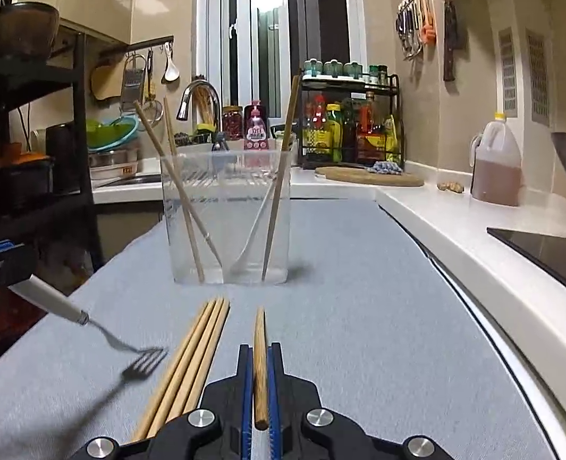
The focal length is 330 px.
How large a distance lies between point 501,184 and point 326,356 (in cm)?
76.2

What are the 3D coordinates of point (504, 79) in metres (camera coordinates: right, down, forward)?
(0.689, -0.495, 0.765)

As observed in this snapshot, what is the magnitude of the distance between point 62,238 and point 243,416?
1.039 m

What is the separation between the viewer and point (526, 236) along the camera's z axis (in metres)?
0.414

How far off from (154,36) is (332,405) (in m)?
1.597

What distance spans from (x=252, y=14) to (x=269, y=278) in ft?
4.766

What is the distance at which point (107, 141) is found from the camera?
1147 mm

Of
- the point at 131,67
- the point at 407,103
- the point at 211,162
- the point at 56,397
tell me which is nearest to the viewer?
the point at 56,397

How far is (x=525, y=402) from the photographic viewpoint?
17.4 cm

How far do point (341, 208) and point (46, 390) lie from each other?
67.3 cm

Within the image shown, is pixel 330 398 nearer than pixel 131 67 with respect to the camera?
Yes

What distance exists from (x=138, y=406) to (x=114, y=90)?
1.525 meters

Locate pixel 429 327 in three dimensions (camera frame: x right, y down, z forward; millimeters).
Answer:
(144, 90, 285)

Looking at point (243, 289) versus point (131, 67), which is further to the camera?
point (131, 67)

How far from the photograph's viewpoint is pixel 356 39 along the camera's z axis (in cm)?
129.8

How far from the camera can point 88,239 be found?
865 millimetres

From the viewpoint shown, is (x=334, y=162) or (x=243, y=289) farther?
(x=334, y=162)

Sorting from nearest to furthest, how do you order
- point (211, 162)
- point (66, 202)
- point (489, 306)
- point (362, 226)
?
point (489, 306), point (211, 162), point (362, 226), point (66, 202)

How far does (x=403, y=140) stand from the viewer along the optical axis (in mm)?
1155

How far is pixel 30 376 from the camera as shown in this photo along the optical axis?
191mm

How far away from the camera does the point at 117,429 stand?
0.530ft

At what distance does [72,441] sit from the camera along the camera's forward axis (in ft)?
0.468

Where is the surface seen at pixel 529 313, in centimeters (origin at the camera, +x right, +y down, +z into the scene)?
(21.1, 6.0, 21.1)
